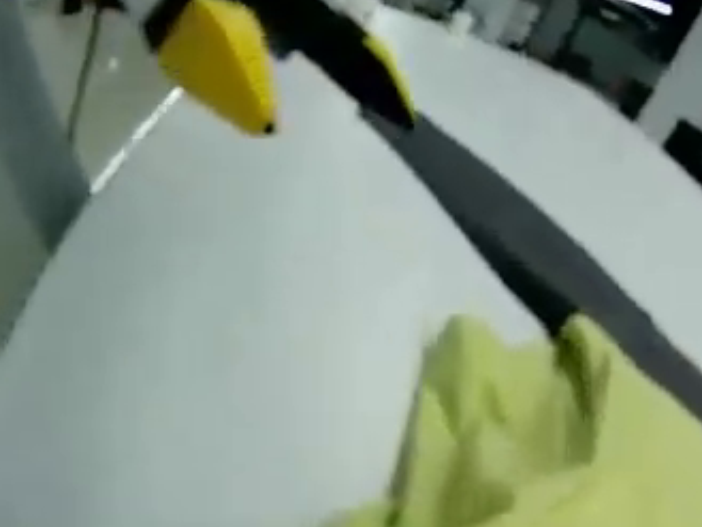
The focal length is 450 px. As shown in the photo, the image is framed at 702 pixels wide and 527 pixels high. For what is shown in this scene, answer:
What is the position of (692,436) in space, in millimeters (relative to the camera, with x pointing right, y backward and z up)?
(224, -214, -103)

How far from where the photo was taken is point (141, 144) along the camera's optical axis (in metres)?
0.305

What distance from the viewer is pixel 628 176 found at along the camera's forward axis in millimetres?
657

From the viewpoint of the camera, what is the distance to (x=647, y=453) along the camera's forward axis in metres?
0.193

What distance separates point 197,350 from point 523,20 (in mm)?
5869

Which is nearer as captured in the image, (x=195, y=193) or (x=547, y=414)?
(x=547, y=414)

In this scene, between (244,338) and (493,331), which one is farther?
(493,331)

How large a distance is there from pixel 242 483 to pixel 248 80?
5.21 inches

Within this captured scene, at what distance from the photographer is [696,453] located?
8.02 inches

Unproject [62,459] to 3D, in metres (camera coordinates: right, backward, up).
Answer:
(-0.109, -0.129, -0.066)

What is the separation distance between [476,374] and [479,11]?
579.3 cm

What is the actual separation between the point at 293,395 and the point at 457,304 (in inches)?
4.61

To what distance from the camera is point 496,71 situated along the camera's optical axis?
958mm

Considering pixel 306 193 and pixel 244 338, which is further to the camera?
pixel 306 193

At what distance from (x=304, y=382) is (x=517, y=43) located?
5.897 m

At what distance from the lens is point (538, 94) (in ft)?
2.986

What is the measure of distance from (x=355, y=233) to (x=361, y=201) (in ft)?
0.130

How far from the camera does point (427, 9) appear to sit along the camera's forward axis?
15.500 ft

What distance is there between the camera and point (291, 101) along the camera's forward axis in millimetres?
427

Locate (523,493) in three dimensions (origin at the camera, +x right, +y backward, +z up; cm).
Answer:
(5.3, -11.6, -6.9)

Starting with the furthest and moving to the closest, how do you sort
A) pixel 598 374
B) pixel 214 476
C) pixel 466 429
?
pixel 598 374 > pixel 466 429 > pixel 214 476

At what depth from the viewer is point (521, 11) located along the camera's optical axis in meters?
4.620

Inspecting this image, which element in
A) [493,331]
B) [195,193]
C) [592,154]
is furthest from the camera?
[592,154]
